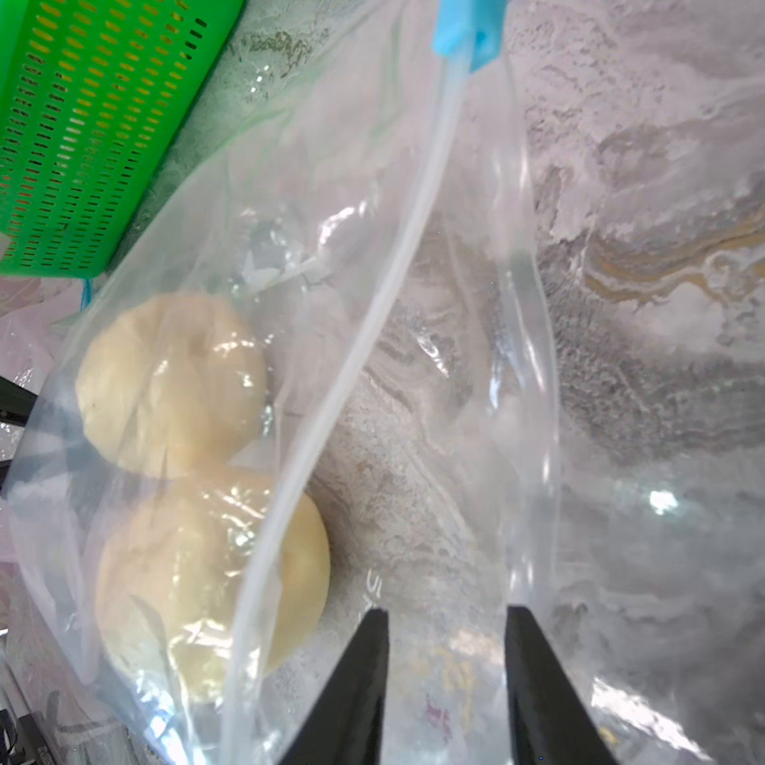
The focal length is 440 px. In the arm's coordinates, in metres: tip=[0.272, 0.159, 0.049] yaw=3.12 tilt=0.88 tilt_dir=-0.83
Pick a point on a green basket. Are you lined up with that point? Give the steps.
Green basket: at (91, 72)
Going straight down, the gripper lands at: (534, 590)
Gap right in the picture ≈ -0.239 m
Gap up in the picture ≈ 0.234 m
Picture right, in the arm's axes = (cos(yaw), sin(yaw)) = (cos(3.12), sin(3.12)) = (-1.000, 0.022)
Picture up, in the arm's axes = (-sin(yaw), cos(yaw)) = (-0.022, -1.000)
Move = gap right * picture right + gap up * picture up = -0.239 * (-1.000, 0.022) + 0.234 * (-0.022, -1.000) = (0.234, -0.239) m
New position = tip + move = (0.272, 0.159) + (0.234, -0.239) = (0.506, -0.080) m
Distance to move = sqrt(0.234^2 + (-0.239)^2) = 0.334 m
Lined up (within 0.02 m)? 0.334 >= 0.02, so no
